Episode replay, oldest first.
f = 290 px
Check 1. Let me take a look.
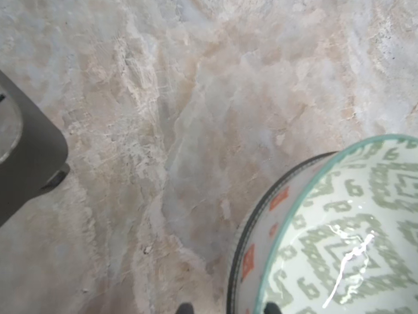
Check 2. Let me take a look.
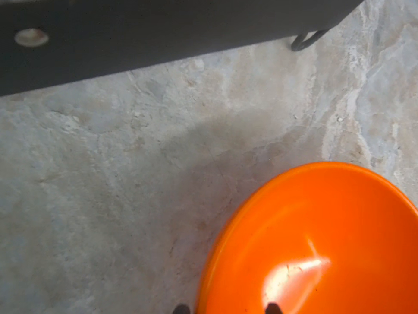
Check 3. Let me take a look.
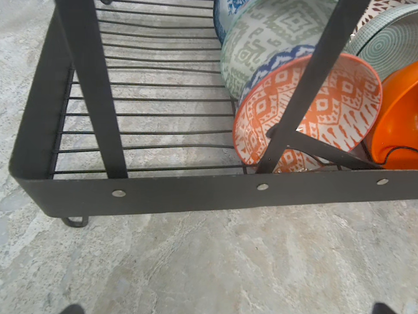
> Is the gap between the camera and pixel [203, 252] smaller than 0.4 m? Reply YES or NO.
YES
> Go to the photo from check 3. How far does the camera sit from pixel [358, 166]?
0.207 m
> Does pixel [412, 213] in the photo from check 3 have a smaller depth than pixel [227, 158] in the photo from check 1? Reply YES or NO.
NO
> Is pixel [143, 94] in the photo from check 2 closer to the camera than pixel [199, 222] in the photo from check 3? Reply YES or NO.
YES
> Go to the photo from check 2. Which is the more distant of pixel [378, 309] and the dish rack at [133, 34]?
Pixel [378, 309]
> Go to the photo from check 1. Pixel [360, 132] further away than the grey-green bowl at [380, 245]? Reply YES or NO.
YES
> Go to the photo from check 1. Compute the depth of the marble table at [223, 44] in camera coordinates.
0.179 m
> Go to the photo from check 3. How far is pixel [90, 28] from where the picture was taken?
0.103 m
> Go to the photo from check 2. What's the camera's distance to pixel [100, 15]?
0.087 m
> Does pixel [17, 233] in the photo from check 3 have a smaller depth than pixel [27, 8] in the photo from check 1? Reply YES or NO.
NO
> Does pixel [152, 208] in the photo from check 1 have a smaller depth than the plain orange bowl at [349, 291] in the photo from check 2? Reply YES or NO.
NO
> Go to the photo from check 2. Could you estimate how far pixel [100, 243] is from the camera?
0.139 m
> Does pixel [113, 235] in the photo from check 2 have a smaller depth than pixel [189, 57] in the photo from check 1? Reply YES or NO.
YES
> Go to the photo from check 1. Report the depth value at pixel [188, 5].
0.176 m
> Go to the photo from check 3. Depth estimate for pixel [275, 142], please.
0.169 m
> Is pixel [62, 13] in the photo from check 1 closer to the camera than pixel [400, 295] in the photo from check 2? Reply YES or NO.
NO
